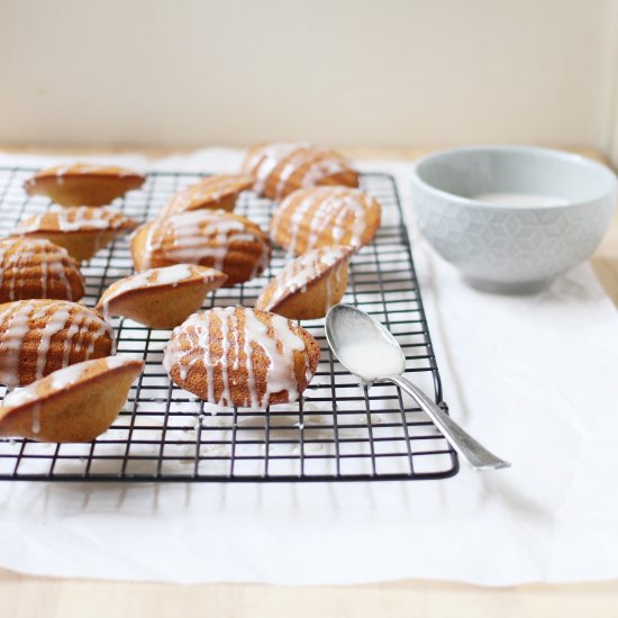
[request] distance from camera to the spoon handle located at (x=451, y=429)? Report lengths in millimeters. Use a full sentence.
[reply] Relative to the camera, the spoon handle located at (x=451, y=429) sits at a depth of 586 mm.
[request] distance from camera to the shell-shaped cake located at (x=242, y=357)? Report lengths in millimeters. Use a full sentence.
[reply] Relative to the camera, the shell-shaped cake located at (x=242, y=357) sits at a depth of 616 mm.
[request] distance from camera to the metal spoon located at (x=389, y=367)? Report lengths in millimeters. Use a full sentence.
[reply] Relative to the camera, the metal spoon located at (x=389, y=367) sits at a depth of 643 mm.
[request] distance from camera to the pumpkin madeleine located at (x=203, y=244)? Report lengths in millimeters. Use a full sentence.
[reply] Relative to the camera, the pumpkin madeleine located at (x=203, y=244) sits at a depth of 736 mm.
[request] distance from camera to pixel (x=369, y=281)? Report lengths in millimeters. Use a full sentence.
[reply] Relative to the camera, pixel (x=369, y=281) sits at a depth of 770 mm.
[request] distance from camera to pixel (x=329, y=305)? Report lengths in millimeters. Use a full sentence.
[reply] Relative to the camera, pixel (x=329, y=305) sits at a depth of 698 mm.
